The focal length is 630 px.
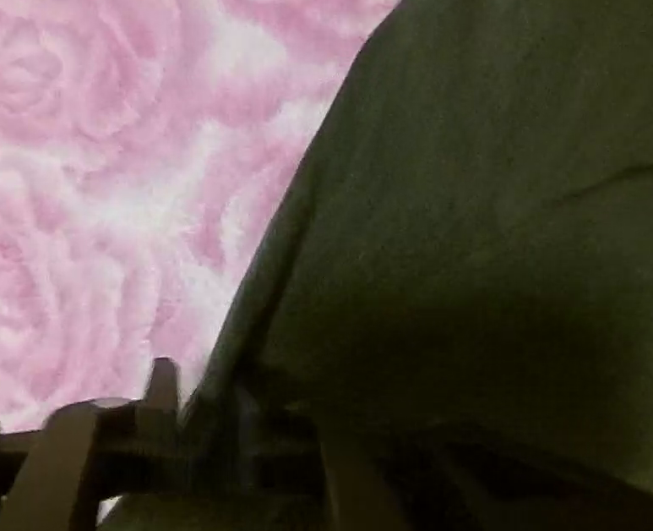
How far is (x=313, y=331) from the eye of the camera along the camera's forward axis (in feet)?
0.58

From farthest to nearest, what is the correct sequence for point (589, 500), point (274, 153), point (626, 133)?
point (274, 153)
point (626, 133)
point (589, 500)

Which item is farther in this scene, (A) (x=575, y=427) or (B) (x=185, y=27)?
(B) (x=185, y=27)

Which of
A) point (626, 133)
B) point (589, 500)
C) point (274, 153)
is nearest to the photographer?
point (589, 500)

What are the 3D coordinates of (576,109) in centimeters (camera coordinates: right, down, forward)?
(7.0, -4.1, 15.9)

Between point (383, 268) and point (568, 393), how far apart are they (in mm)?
63

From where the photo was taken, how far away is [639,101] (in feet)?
0.50

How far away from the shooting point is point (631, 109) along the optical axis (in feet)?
0.51

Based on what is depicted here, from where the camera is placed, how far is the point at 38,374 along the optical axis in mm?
211

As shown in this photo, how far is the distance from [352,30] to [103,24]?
3.57 inches

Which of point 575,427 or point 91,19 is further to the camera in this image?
point 91,19

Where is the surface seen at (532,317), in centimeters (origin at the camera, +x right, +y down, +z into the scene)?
(5.6, 1.4, 16.5)

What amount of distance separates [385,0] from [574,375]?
12.4 cm

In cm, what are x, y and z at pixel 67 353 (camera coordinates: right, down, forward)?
(-9.1, 3.2, 20.8)

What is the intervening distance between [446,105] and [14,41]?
16.5cm

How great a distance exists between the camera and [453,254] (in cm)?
16.9

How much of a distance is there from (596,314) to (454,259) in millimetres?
43

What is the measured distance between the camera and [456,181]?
16.9 cm

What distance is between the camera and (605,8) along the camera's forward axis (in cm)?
15.4

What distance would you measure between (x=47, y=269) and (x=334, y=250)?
10.6 centimetres

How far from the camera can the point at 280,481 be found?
0.10 metres

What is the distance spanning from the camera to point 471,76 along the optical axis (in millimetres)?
167

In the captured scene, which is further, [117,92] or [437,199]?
[117,92]
